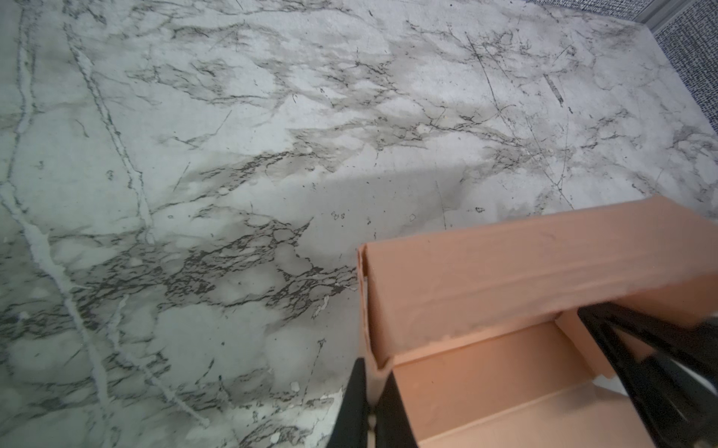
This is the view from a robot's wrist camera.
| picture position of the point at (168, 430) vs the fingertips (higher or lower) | lower |
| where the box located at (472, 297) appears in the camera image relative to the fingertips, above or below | above |
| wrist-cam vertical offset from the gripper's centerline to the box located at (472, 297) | 3 centimetres up |
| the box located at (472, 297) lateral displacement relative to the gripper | 3 centimetres to the right |
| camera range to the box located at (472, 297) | 8 centimetres |
